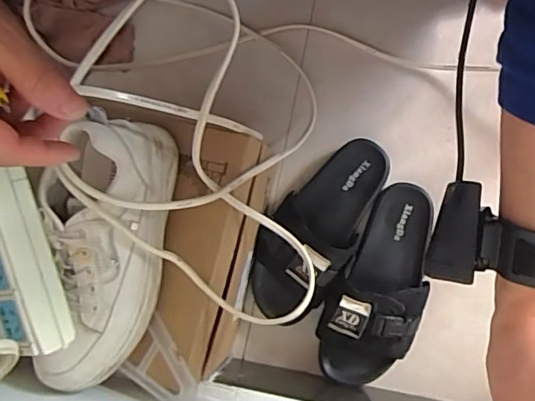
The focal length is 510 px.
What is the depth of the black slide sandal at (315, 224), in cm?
61.2
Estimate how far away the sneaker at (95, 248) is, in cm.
46.8
